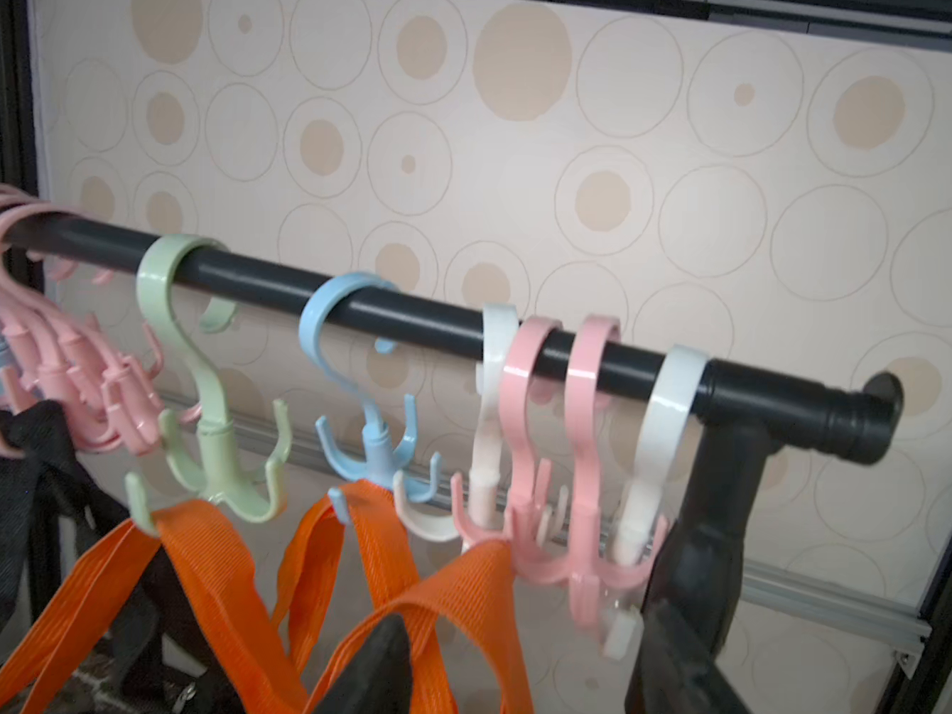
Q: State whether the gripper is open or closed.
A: Open
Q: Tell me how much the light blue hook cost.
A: Can't tell from the photo
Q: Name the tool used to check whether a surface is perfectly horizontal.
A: A spirit level
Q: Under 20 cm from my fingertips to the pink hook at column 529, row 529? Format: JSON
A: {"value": true}
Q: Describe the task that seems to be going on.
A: The gripper seems to be hanging up or taking down something with orange straps on a rack of hooks.
